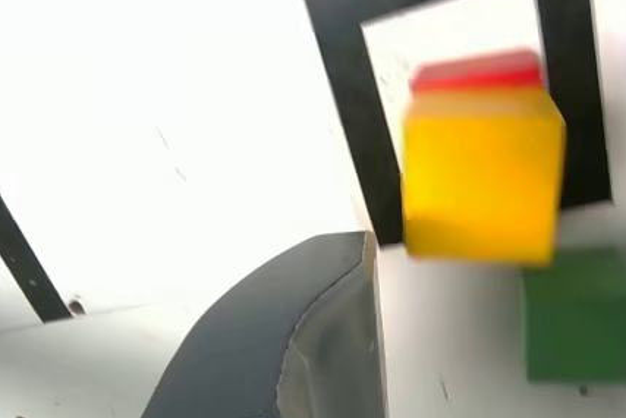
Input: Is pulling the yellow cube near 483,150 to the left in the photo a way to move it away from the black strip near 40,294?
Options: no | yes
Output: no
Input: If the yellow cube near 483,150 were spun around to face directly away from the black strip near 40,294, which side of the picture would it be facing, left or right?
Options: left | right
Output: right
Input: One statement says the green cube near 581,301 is right of the image centre; another says it is left. Which should be rejected, the second or the first?
Options: the first | the second
Output: the second
Input: If depth keying removed only the more distant of the black strip near 40,294 and the yellow cube near 483,150, would the yellow cube near 483,150 disappear from the picture?
Options: yes | no
Output: no
